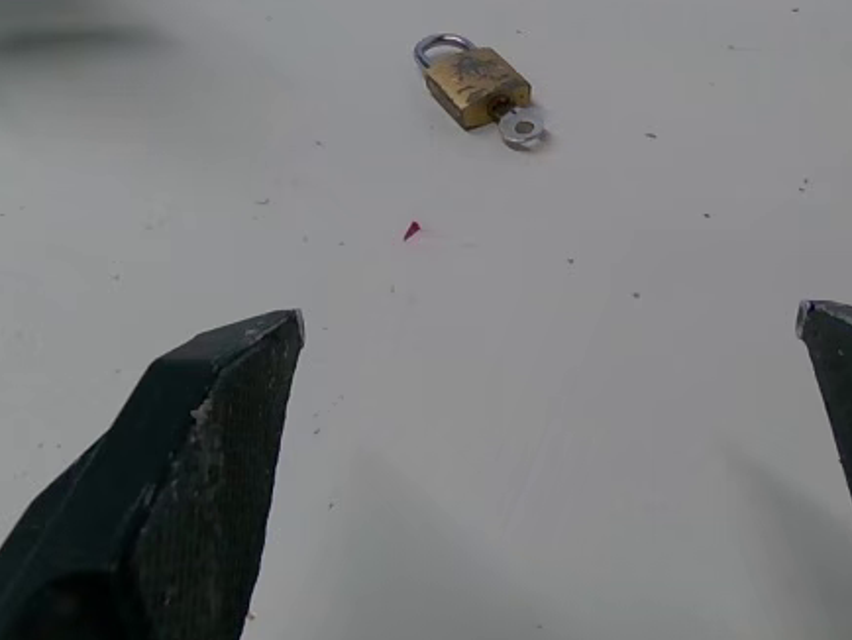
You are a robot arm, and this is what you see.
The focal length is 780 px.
From this photo, how wide is the brass padlock? Answer: About 22 millimeters
How far into the scene is the brass padlock, counting from the camera? Answer: About 214 millimeters
